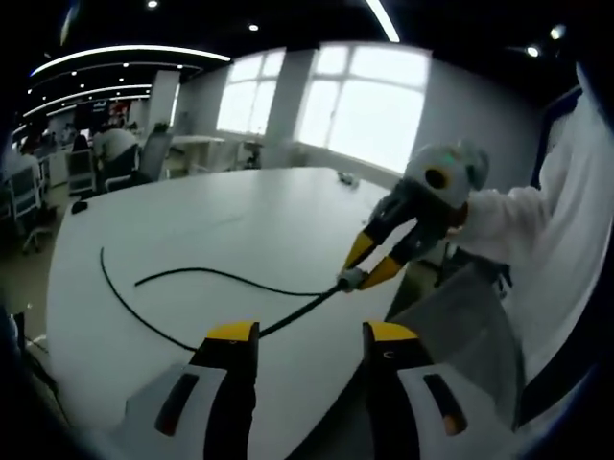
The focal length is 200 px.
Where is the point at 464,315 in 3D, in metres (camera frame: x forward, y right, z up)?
(0.223, 0.236, -0.128)

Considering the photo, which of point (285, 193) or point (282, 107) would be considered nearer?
point (285, 193)

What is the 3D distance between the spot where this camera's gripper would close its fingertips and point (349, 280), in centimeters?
7.9

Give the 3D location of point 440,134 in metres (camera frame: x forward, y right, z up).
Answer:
(1.756, 1.476, 1.096)

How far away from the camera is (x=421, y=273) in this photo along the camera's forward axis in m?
2.066

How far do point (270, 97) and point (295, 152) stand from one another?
47.72 inches

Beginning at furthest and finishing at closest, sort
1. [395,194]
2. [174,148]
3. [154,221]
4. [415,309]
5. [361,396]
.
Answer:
1. [174,148]
2. [154,221]
3. [415,309]
4. [361,396]
5. [395,194]

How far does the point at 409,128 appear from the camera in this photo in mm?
1977

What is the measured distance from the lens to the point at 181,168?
11.958 feet

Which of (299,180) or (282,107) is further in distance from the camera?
(282,107)

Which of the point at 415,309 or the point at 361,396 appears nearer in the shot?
the point at 361,396

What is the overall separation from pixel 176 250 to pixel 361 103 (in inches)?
103.26

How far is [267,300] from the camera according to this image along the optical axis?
40.7cm

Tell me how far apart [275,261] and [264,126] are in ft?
10.496

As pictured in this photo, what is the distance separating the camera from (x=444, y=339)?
235 mm

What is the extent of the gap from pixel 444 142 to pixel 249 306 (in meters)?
2.431

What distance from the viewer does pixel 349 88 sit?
2.181 metres

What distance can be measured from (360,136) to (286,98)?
134.7 centimetres

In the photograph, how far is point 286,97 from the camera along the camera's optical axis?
2.639 metres

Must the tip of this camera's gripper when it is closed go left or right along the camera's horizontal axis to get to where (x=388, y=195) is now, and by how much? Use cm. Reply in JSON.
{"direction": "right", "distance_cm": 8.7}

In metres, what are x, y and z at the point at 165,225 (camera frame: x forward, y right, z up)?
(0.545, -0.473, 0.020)

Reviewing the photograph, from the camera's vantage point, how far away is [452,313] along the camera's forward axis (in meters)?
0.248

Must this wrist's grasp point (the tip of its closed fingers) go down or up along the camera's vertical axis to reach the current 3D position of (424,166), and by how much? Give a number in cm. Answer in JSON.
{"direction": "up", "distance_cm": 12.4}

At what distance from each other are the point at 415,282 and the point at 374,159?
1541 mm

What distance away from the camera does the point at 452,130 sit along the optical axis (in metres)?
1.657

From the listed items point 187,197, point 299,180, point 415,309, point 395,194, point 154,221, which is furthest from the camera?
point 299,180

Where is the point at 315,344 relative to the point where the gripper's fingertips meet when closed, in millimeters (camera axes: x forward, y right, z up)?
(218, 6, -150)
